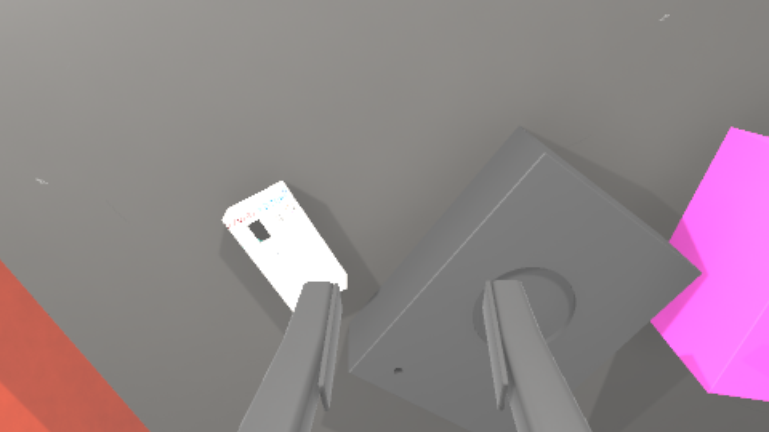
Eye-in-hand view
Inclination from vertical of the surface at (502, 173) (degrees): 0
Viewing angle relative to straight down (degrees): 29
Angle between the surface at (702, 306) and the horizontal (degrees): 90
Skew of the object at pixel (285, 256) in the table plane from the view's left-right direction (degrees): 62
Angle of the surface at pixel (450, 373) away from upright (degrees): 90
